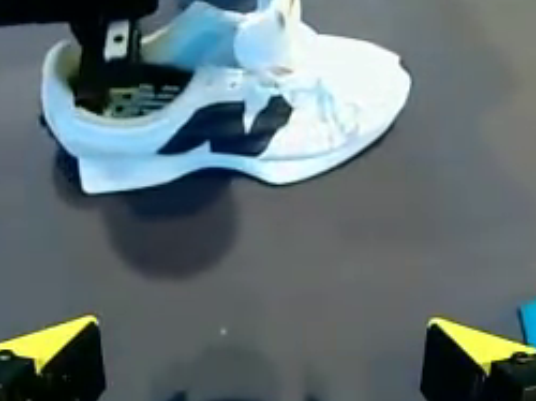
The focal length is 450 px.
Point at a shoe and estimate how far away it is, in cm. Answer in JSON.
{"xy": [284, 101], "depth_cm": 32.0}
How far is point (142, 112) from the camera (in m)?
0.327
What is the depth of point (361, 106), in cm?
33.8
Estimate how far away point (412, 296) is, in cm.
32.9
